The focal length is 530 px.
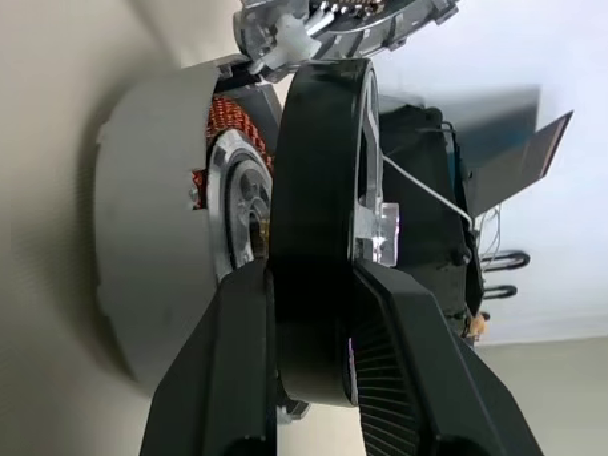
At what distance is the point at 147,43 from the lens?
0.136 metres

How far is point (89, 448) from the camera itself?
0.306 feet

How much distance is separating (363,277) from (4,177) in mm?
62

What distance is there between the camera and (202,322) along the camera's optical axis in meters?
0.076

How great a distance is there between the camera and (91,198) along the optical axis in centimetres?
10.6

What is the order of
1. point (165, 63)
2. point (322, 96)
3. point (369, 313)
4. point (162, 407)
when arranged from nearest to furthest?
point (162, 407), point (369, 313), point (322, 96), point (165, 63)

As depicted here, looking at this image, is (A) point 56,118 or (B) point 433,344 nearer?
(B) point 433,344

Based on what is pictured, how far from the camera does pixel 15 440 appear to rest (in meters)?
0.078

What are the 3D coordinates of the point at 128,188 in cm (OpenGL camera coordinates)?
(-3.4, 0.8, -9.8)

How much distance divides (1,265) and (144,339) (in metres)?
0.031

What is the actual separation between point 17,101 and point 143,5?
0.061m

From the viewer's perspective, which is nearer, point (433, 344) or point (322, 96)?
point (433, 344)

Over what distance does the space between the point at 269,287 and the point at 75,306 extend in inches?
1.55

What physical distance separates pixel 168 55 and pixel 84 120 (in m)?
0.049

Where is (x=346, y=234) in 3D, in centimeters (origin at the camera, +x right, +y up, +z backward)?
(0.7, -0.1, -9.2)

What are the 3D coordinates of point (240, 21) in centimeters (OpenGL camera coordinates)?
(-1.4, 4.6, -11.6)

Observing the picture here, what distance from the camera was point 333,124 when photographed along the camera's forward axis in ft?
0.330

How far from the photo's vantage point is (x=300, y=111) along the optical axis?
0.104 meters

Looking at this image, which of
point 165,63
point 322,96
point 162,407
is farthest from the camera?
point 165,63

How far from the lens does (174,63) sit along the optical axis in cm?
15.1

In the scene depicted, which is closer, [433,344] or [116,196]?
[433,344]

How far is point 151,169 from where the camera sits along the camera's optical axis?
0.322 feet
